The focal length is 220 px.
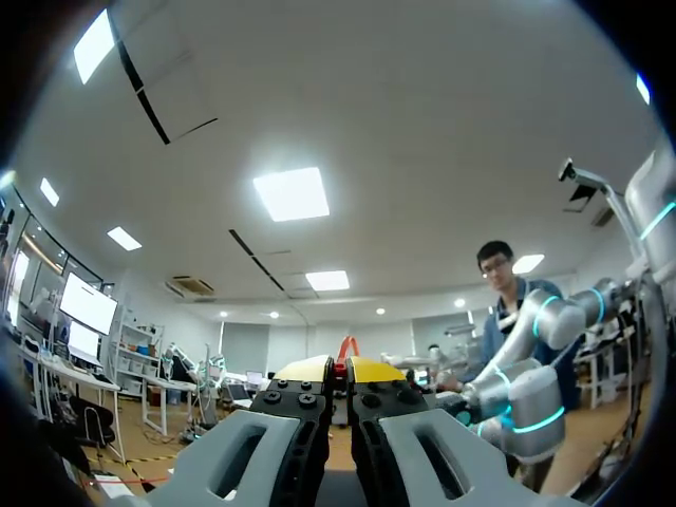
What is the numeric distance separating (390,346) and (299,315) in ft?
7.49

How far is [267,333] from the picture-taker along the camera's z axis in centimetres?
562.3

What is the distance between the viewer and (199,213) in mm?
2041

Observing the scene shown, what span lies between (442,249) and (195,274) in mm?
3890

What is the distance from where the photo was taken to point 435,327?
5.16 m

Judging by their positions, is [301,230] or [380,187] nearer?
[380,187]

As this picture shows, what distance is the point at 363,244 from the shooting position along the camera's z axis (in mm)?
2679

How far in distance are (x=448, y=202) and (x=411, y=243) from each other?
788 millimetres

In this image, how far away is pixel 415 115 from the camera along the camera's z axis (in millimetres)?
1249

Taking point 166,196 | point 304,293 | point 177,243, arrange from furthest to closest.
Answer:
1. point 304,293
2. point 177,243
3. point 166,196

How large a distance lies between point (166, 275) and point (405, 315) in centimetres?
517.6

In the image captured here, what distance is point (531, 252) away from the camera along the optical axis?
292.7cm

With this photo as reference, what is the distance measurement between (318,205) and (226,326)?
18.419 ft

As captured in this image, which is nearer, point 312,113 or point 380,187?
point 312,113

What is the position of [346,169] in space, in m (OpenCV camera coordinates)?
(0.031, -0.754, 1.721)

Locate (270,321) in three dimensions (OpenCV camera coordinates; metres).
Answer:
(-1.839, 1.525, 5.357)

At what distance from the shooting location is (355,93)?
1.13m

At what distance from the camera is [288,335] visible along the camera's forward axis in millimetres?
5494

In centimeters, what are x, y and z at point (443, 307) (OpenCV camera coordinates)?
(229.2, 105.9, 470.7)

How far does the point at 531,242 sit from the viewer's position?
104.50 inches

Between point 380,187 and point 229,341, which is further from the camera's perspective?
point 229,341

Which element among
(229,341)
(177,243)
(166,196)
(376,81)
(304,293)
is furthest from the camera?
(229,341)

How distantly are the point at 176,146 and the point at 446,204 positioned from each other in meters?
2.58
